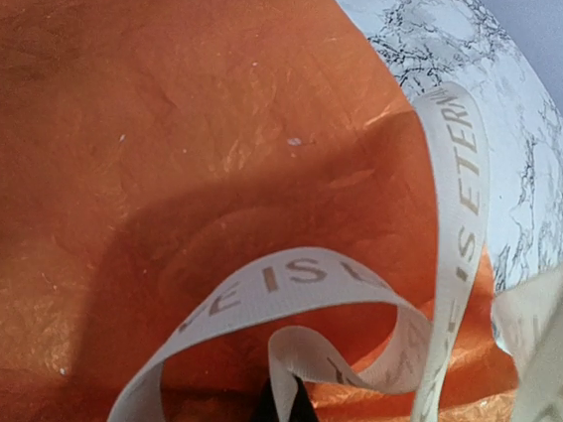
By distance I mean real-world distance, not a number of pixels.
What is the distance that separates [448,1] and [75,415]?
0.369m

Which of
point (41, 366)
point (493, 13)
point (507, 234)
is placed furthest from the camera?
point (493, 13)

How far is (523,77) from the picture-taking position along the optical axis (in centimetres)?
27.6

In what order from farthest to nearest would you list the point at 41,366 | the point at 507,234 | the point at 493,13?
1. the point at 493,13
2. the point at 507,234
3. the point at 41,366

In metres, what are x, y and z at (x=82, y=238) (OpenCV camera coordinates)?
(-0.050, 0.007, 0.074)

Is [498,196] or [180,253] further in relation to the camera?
[498,196]

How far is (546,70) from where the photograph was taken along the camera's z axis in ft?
1.007

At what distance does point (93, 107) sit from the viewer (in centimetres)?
8.0

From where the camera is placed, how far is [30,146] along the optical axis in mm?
72

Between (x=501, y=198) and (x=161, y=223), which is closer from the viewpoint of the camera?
(x=161, y=223)

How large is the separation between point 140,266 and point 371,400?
0.078m

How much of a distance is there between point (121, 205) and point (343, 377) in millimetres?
75

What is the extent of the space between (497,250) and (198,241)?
0.168 meters

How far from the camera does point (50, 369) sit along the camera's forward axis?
64 millimetres

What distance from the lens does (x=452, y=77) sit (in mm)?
194

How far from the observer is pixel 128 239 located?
0.079 metres

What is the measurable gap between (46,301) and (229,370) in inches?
2.01

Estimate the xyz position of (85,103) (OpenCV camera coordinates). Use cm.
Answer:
(-5.5, -3.0, 8.0)

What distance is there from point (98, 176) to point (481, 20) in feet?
1.222

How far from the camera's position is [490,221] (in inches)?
6.61

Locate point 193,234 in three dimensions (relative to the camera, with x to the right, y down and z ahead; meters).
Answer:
(-0.023, 0.006, 0.084)

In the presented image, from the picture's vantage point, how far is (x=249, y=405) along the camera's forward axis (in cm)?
8.2

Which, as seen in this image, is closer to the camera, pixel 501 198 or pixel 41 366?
pixel 41 366
